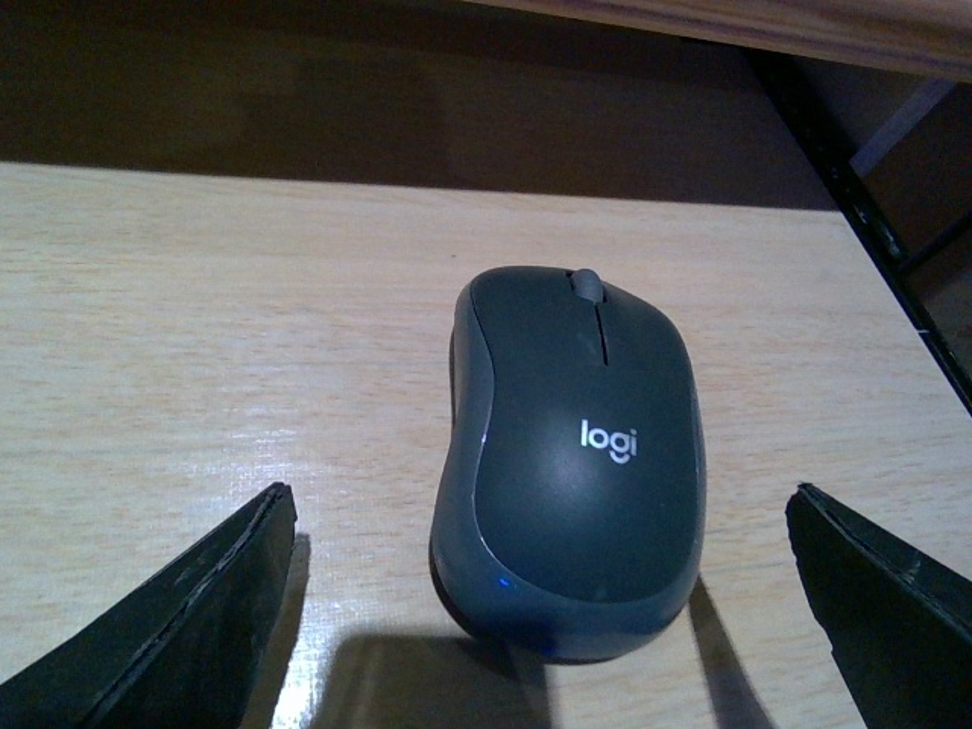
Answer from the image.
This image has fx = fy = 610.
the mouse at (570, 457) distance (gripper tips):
0.5 inches
